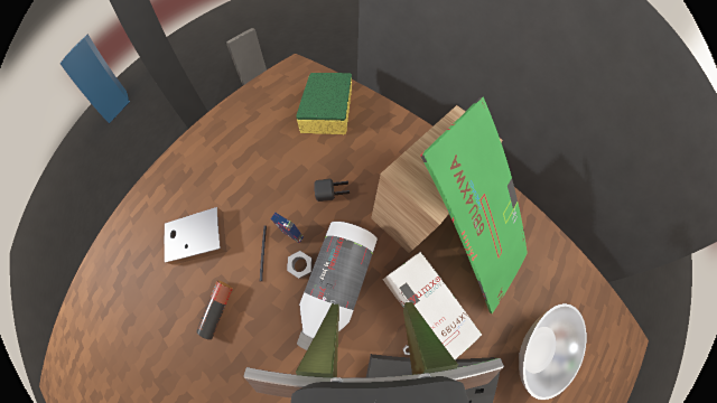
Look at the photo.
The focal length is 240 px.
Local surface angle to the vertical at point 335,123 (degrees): 2
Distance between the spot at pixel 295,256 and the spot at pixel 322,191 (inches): 3.1
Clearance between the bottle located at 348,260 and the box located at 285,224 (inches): 1.1
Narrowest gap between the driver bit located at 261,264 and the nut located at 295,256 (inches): 1.3
